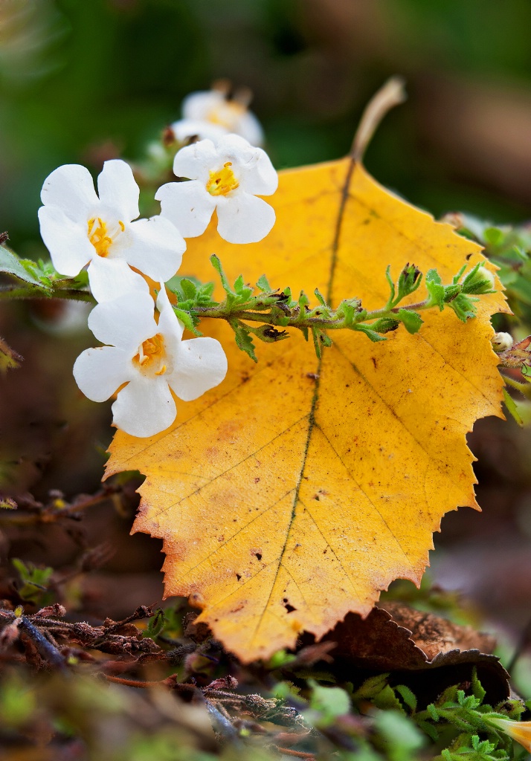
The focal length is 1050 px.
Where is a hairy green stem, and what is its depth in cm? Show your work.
Pixel: (298, 317)
Edge pixels: (197, 315), (430, 306)
Apparent size = sqrt((430 - 197)**2 + (315 - 306)**2) = 233 px
True size ~ 2.9 cm
Depth = focal length * true size / apparent size = 1050 * 2.9 / 233 = 13.1 cm
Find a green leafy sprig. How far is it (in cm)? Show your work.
Pixel: (321, 313)
Edge pixels: (175, 311), (491, 290)
Apparent size = sqrt((491 - 175)**2 + (311 - 290)**2) = 317 px
True size ~ 3.9 cm
Depth = focal length * true size / apparent size = 1050 * 3.9 / 317 = 12.9 cm
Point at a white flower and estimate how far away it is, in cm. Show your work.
Pixel: (146, 362)
Edge pixels: (89, 325), (208, 389)
Apparent size = sqrt((208 - 89)**2 + (389 - 325)**2) = 135 px
True size ~ 1.6 cm
Depth = focal length * true size / apparent size = 1050 * 1.6 / 135 = 12.4 cm
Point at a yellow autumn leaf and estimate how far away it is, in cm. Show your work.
Pixel: (320, 429)
Edge pixels: (237, 653), (401, 200)
Apparent size = sqrt((401 - 237)**2 + (653 - 200)**2) = 482 px
True size ~ 6.1 cm
Depth = focal length * true size / apparent size = 1050 * 6.1 / 482 = 13.3 cm
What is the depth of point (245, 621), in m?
0.118
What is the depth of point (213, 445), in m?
0.133
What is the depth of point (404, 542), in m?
0.128
